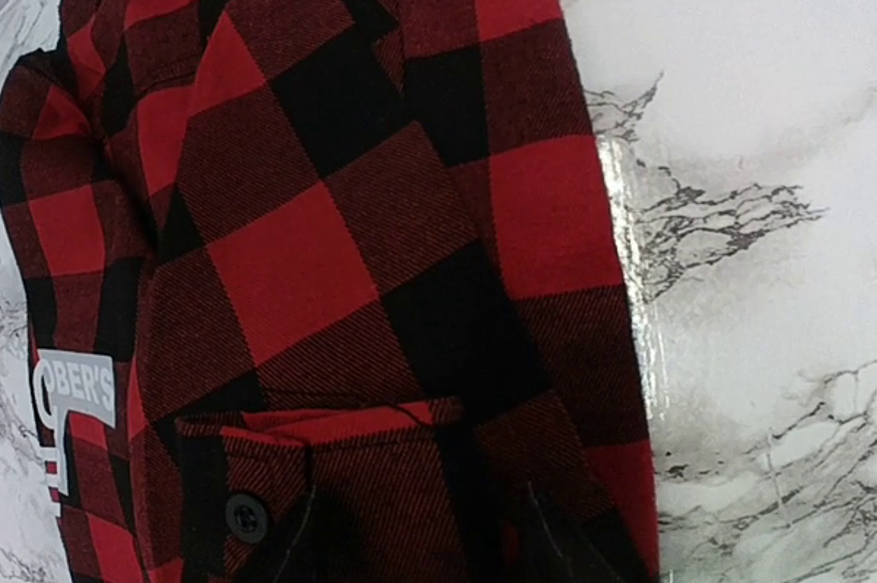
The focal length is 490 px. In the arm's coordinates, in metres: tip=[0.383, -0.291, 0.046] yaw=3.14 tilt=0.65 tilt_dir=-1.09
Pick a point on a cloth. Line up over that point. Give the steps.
Cloth: at (298, 171)
Going straight down, the gripper lands at: (426, 514)
Offset right in the image ≈ -0.042 m
Offset up in the image ≈ 0.084 m
Image right, in the arm's axes = (cos(yaw), sin(yaw)) = (cos(3.14), sin(3.14)) = (-1.000, 0.002)
Image up, in the arm's axes = (-sin(yaw), cos(yaw)) = (-0.002, -1.000)
Move = offset right * image right + offset up * image up = -0.042 * (-1.000, 0.002) + 0.084 * (-0.002, -1.000) = (0.042, -0.084) m
Target = tip + move = (0.383, -0.291) + (0.042, -0.084) = (0.425, -0.375) m
Length of the move = sqrt(0.042^2 + (-0.084)^2) = 0.094 m
Lined up already (within 0.02 m)? 0.094 >= 0.02, so no
